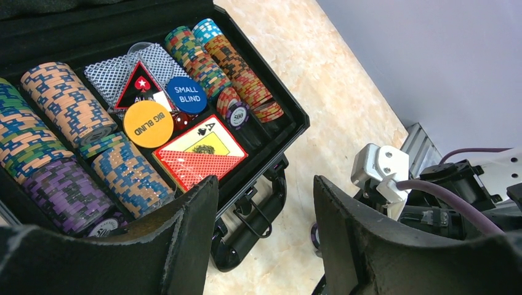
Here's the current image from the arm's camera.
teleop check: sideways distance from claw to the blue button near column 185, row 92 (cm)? Left 9.2 centimeters
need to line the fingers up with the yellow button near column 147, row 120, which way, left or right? Left
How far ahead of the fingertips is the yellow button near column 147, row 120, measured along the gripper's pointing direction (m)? 0.108 meters
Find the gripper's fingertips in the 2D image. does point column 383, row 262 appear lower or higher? Lower
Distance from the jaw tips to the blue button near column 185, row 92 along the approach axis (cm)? 16.3 centimeters
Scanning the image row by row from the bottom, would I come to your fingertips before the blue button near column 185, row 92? Yes
